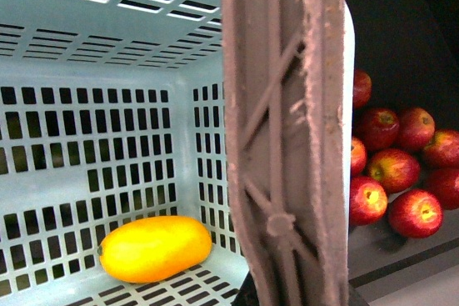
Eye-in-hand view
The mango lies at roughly 11.7 inches from the camera.
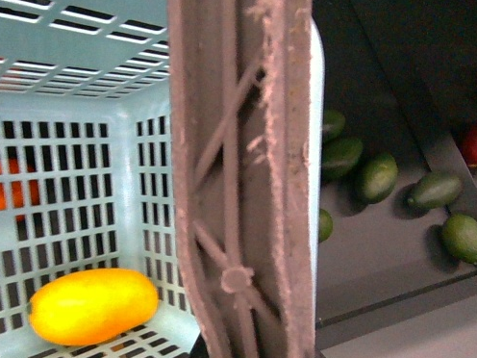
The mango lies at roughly 11.6 inches from the camera.
